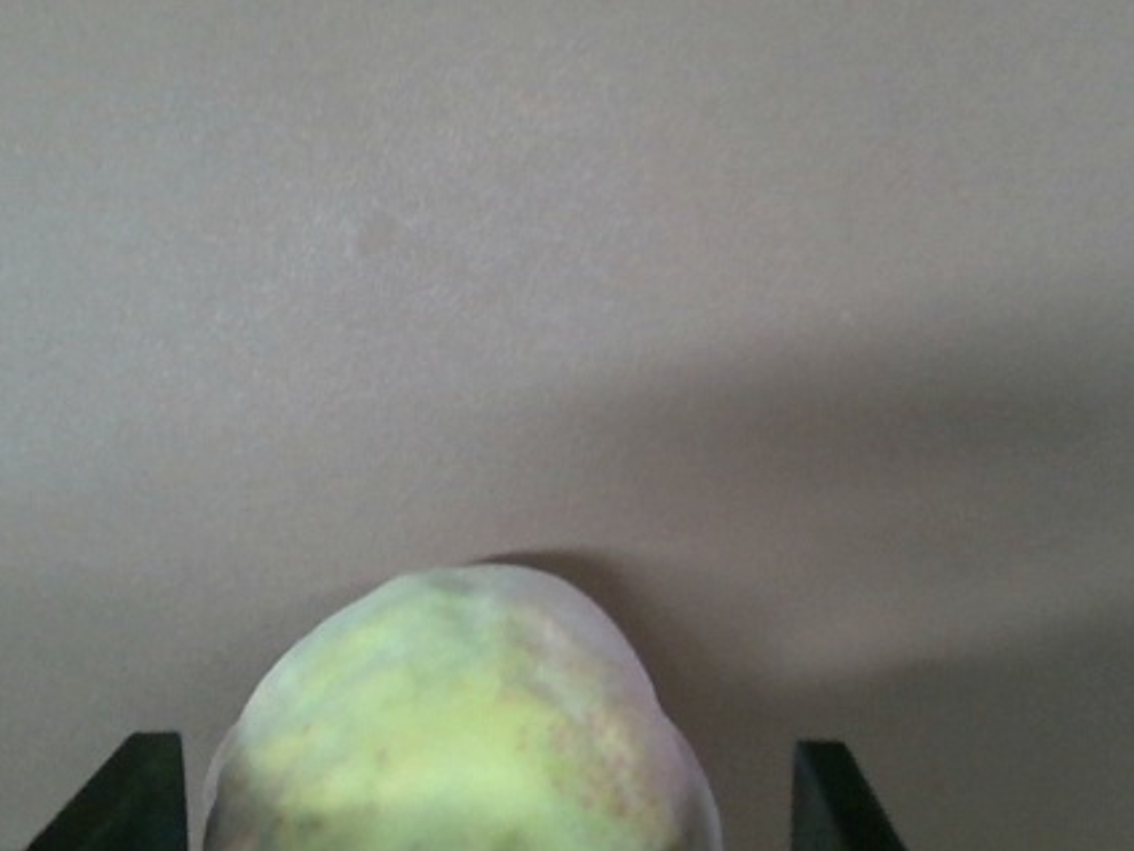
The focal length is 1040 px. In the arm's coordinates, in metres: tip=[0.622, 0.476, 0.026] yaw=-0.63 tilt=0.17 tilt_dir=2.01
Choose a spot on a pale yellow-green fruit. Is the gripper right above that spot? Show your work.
Pale yellow-green fruit: at (466, 814)
Going straight down, the gripper lands at: (497, 763)
Offset right in the image: about 0.004 m
Offset up in the image: about 0.007 m (as if seen from straight overhead; perspective puts the point's pixel below the landing spot)
Image right, in the arm's axes = (cos(yaw), sin(yaw)) = (cos(-0.63), sin(-0.63)) = (0.808, -0.589)
Image up, in the arm's axes = (-sin(yaw), cos(yaw)) = (0.589, 0.808)
Move = offset right * image right + offset up * image up = 0.004 * (0.808, -0.589) + 0.007 * (0.589, 0.808) = (0.007, 0.003) m
Target = tip + move = (0.622, 0.476) + (0.007, 0.003) = (0.629, 0.479) m
Distance to move = sqrt(0.007^2 + 0.003^2) = 0.008 m
Lined up (within 0.02 m)? 0.008 < 0.02, so yes
